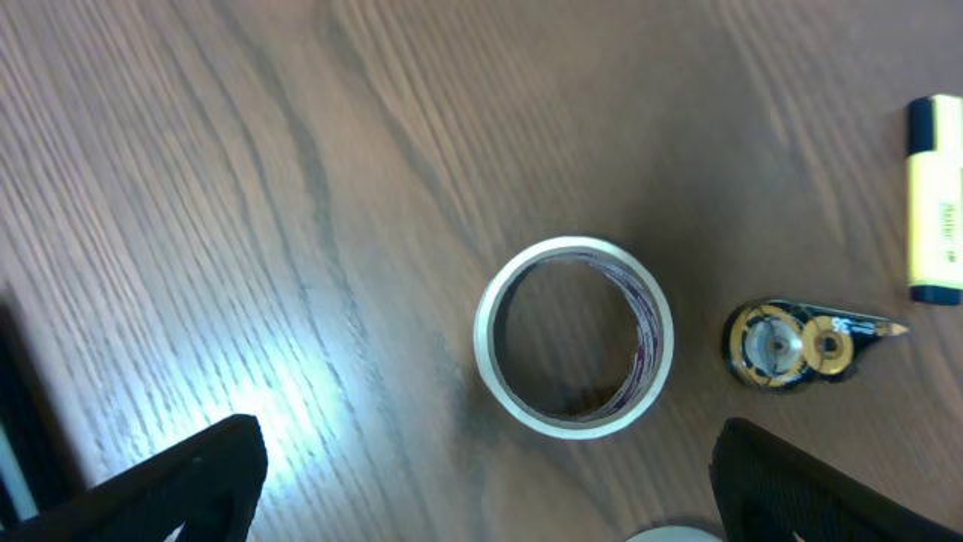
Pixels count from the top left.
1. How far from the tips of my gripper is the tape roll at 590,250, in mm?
154 millimetres.
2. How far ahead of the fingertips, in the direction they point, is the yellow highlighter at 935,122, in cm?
20.6 centimetres.
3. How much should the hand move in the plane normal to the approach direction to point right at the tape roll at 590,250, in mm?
Right by 50 millimetres, then down by 22 millimetres.
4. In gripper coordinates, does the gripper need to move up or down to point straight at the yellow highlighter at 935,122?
Up.
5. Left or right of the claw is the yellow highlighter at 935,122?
Right.
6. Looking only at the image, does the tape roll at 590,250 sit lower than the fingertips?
No.
